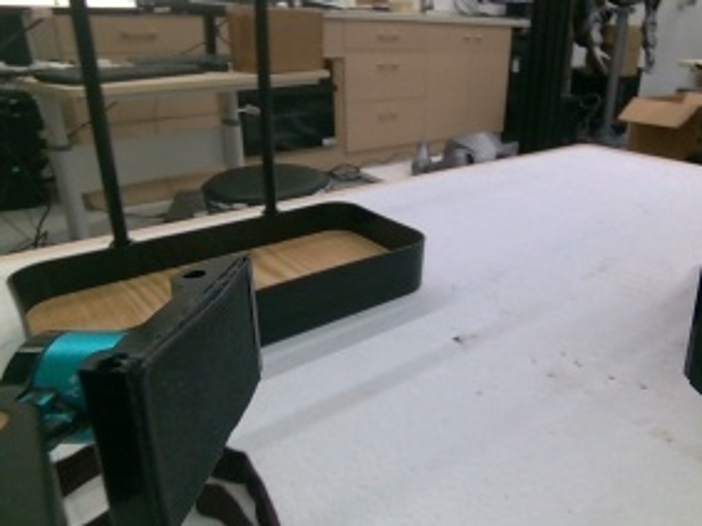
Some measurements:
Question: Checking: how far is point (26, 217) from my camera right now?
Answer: Around 2.397 metres.

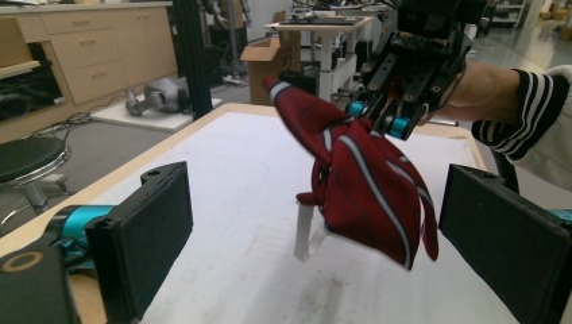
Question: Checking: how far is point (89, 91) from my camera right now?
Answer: Around 2.553 metres.

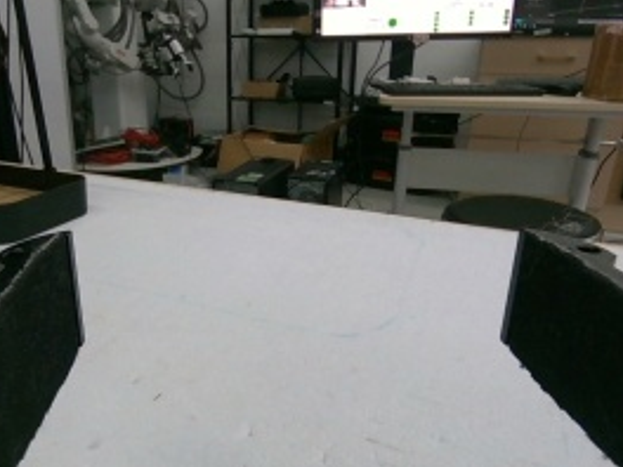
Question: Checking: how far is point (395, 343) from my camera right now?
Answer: Around 0.254 metres.

